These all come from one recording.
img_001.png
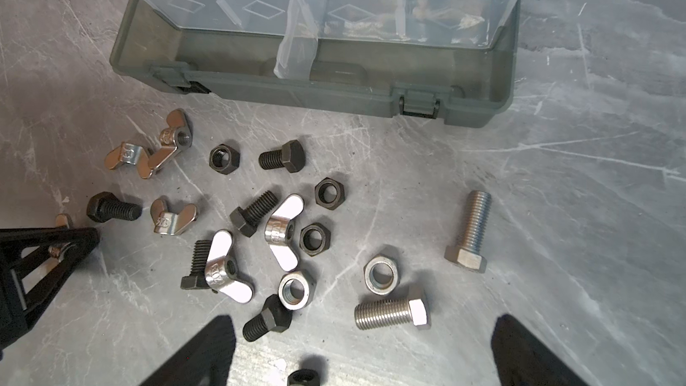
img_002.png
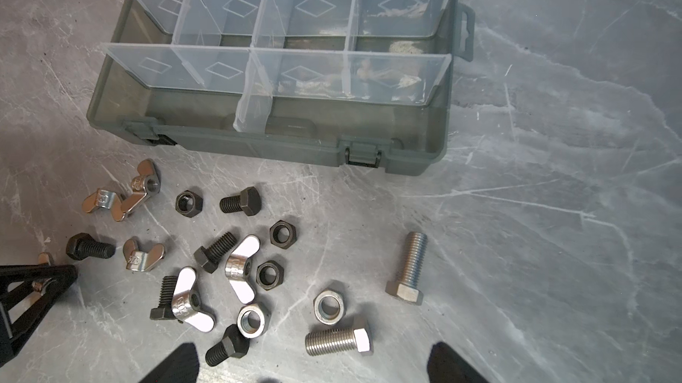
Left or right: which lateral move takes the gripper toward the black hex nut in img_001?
Left.
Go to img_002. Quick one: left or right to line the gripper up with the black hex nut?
Left.
